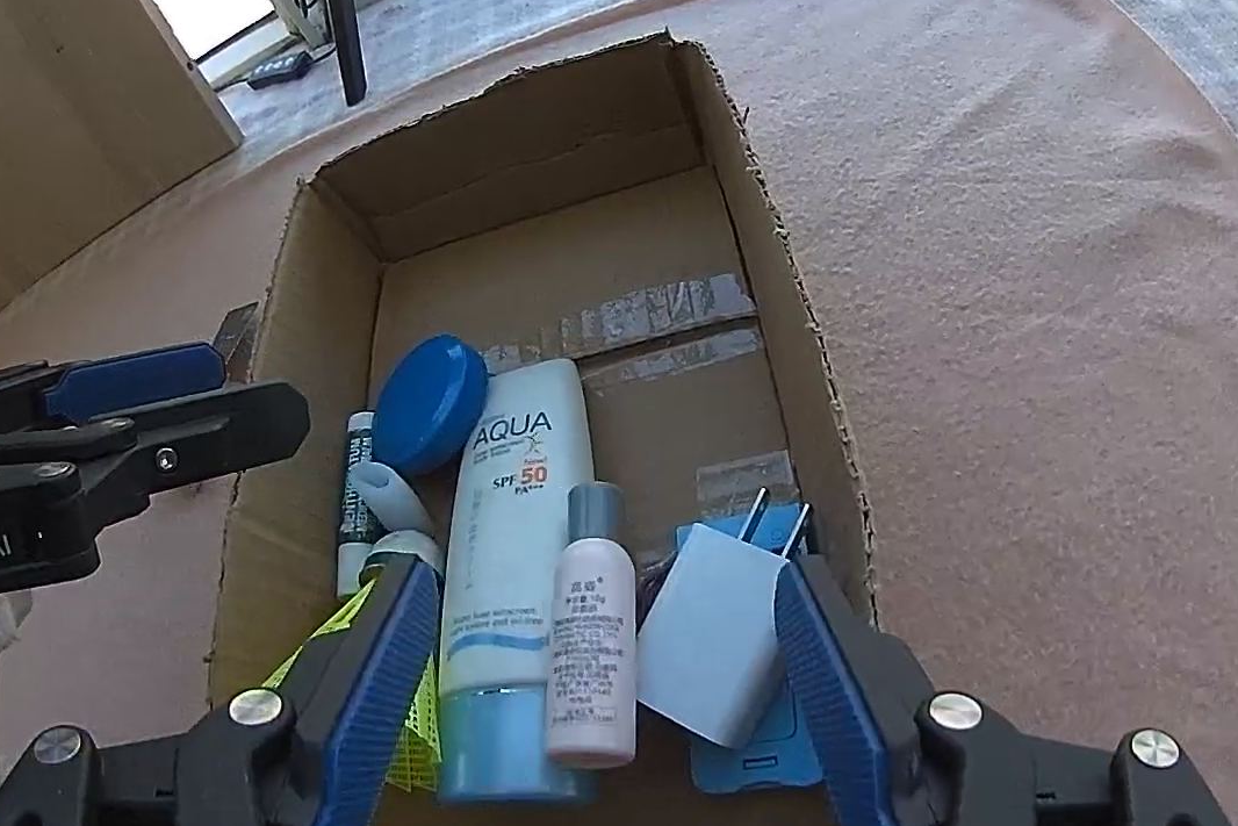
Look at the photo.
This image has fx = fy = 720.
### Set the gripper width for the small pink bottle at pixel 596,581: how wide is it in inches?
0.8 inches

### Which is nearer to the camera, would you say: the cardboard box at pixel 589,208 or the blue lid at pixel 434,392?
The blue lid

